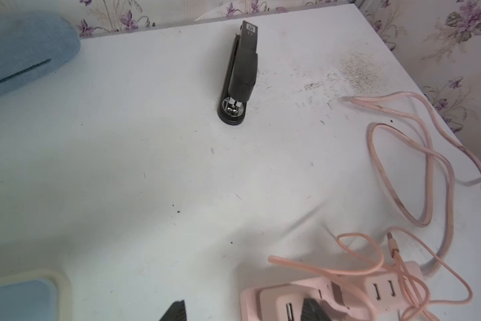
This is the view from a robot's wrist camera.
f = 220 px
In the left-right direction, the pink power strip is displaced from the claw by 12 cm to the right.
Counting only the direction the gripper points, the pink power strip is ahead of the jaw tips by 8 cm.
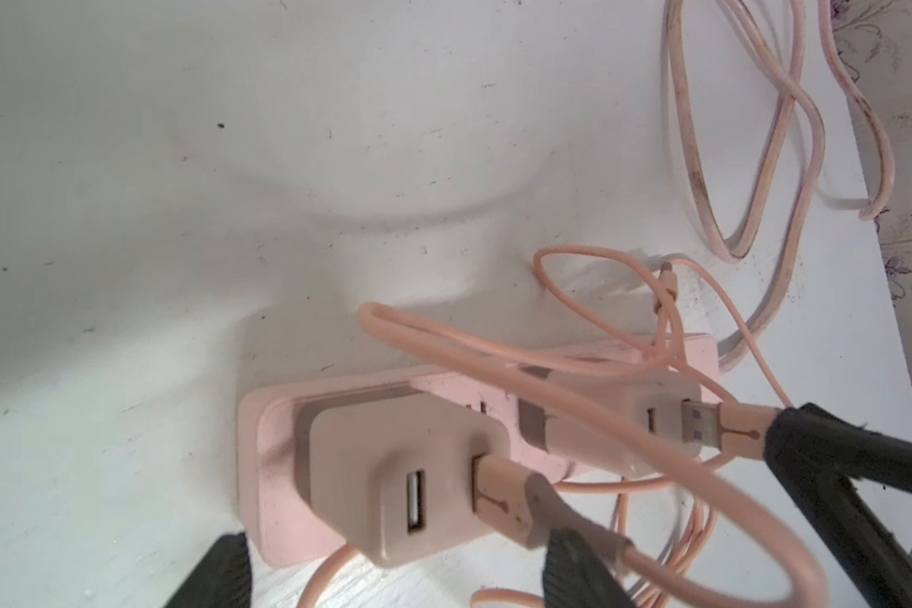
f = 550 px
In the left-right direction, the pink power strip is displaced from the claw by 3 cm to the left.
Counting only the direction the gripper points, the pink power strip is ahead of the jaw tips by 4 cm.
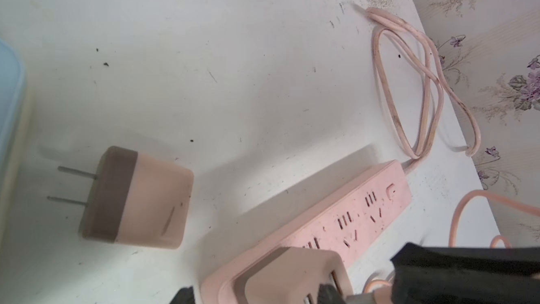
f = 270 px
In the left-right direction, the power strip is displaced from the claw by 7 cm to the right.
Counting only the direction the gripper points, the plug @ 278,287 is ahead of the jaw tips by 2 cm.
